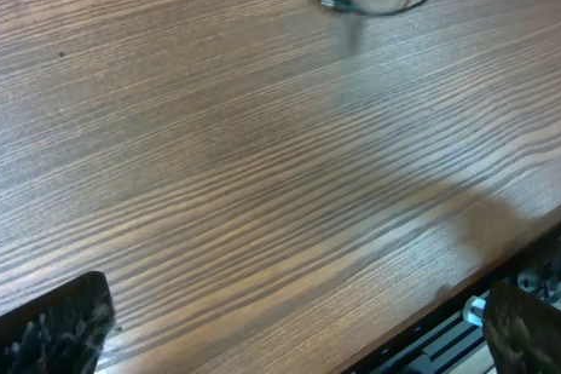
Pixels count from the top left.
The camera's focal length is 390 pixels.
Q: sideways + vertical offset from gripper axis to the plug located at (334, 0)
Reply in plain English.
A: The alignment correction needed for the plug located at (334, 0) in the gripper's own frame is 2.6 centimetres right and 4.6 centimetres up.
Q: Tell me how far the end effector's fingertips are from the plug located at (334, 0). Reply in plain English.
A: The separation between the fingertips and the plug located at (334, 0) measures 28.4 centimetres.
